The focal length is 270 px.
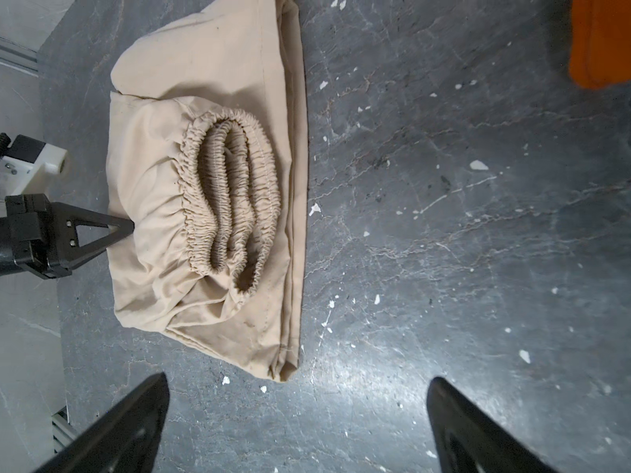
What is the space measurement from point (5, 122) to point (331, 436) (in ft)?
2.600

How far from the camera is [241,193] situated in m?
0.214

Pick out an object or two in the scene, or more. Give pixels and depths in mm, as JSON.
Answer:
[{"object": "oval waistband", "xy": [230, 196], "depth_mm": 216}, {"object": "beige shorts", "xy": [165, 246], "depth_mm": 240}]

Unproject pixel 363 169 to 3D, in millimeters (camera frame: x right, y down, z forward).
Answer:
(34, -46, 195)

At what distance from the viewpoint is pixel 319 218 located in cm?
21.4

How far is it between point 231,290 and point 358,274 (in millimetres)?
106

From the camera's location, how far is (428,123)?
0.569ft

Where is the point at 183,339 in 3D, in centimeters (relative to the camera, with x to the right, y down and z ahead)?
(-13.5, 9.8, 26.4)

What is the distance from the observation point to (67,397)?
1.659ft

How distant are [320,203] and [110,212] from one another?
10.70 inches

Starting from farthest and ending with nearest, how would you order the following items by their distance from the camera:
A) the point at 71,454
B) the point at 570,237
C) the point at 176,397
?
the point at 176,397 > the point at 570,237 > the point at 71,454

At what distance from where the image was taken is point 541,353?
0.507ft

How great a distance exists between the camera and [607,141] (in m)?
0.138

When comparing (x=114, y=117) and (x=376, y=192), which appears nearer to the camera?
(x=376, y=192)

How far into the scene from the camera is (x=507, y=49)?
153 mm

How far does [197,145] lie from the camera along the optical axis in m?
0.203

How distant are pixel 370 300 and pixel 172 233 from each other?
0.179 metres

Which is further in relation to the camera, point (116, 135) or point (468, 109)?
point (116, 135)
